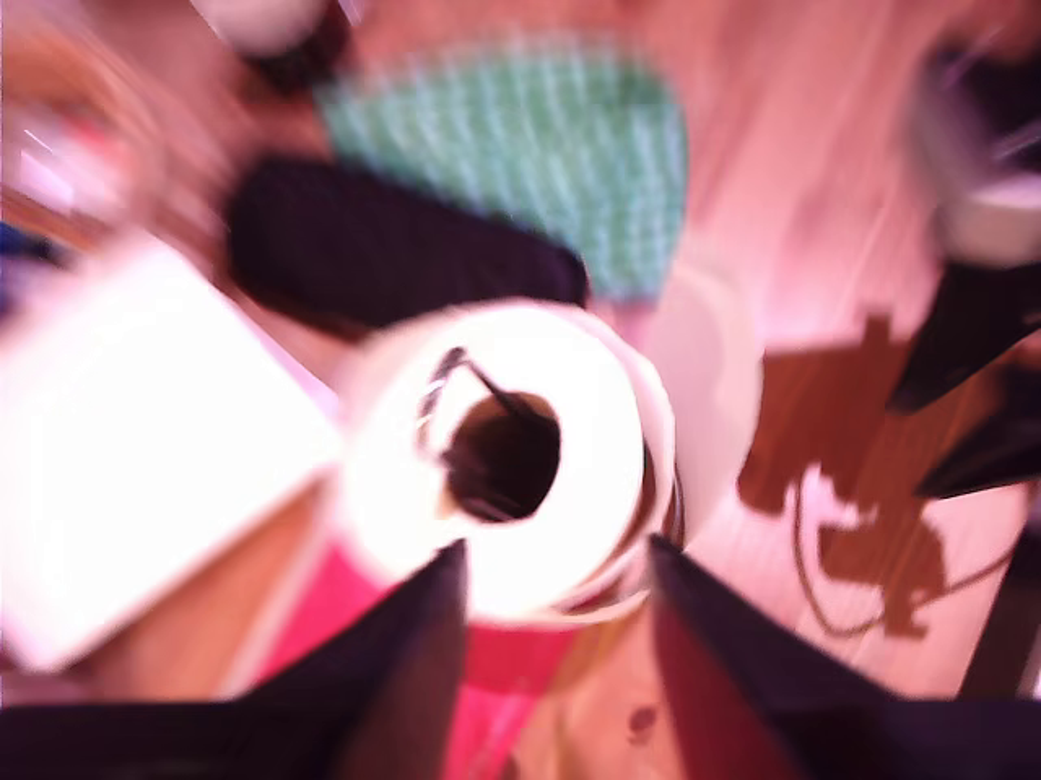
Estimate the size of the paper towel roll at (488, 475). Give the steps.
Physical span ≈ 10.1 cm
Opposite edges: (473, 614), (507, 302)
Apparent span = sqrt((507 - 473)^2 + (614 - 302)^2) = 314 px
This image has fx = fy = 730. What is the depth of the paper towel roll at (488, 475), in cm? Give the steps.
Distance = focal length * physical span / apparent span = 730 * 10.1 / 314 = 23.5 cm
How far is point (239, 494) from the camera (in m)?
0.420
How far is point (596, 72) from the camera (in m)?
0.435
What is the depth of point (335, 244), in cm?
44.0
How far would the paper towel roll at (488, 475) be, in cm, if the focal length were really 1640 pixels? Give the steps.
Distance = focal length * physical span / apparent span = 1640 * 10.1 / 314 = 52.8 cm
